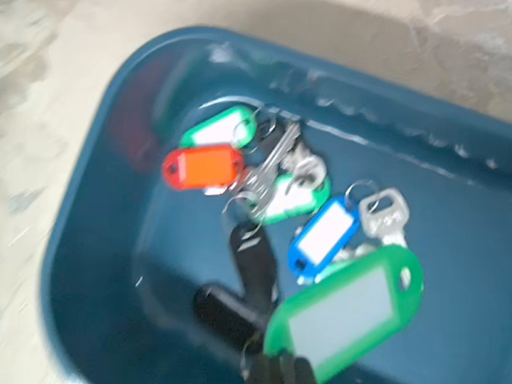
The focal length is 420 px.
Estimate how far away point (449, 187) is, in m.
0.230
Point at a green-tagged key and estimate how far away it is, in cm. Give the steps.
Pixel: (231, 128)
Endpoints: (194, 127), (256, 127)
Size in the image = 256 - 194 = 62 px
Physical size ≈ 3.8 cm
Distance = focal length · physical size / size in the image = 420 · 3.8 / 62 = 25.7 cm
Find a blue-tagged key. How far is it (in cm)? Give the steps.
Pixel: (332, 227)
Endpoints: (292, 272), (348, 208)
Size in the image = √((348 - 292)² + (272 - 208)²) = 85 px
Physical size ≈ 4.6 cm
Distance = focal length · physical size / size in the image = 420 · 4.6 / 85 = 22.7 cm
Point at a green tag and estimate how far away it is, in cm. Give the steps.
Pixel: (318, 318)
Endpoints: (288, 352), (419, 265)
Size in the image = √((419 - 288)² + (352 - 265)²) = 157 px
Physical size ≈ 3.7 cm
Distance = focal length · physical size / size in the image = 420 · 3.7 / 157 = 9.9 cm
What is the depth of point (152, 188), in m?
0.253
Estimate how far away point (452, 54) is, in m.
0.239
